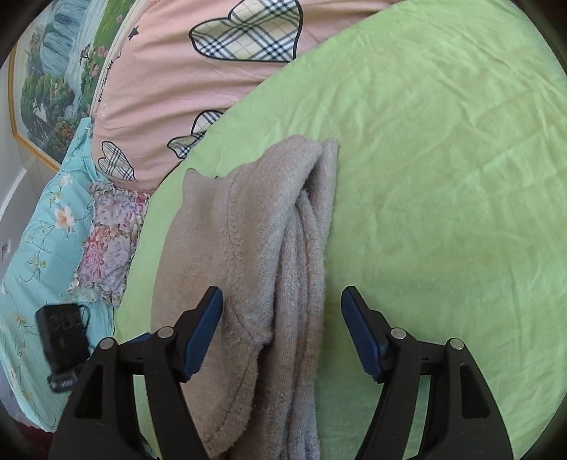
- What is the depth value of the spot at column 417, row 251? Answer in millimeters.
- 104 millimeters.
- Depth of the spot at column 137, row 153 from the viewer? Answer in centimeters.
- 50.0 centimeters.
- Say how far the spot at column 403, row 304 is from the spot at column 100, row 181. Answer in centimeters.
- 93.9 centimeters.
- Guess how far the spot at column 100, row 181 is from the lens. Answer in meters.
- 0.607 meters.
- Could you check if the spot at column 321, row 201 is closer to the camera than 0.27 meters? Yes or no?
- Yes.
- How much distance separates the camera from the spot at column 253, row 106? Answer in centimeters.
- 34.4 centimeters.
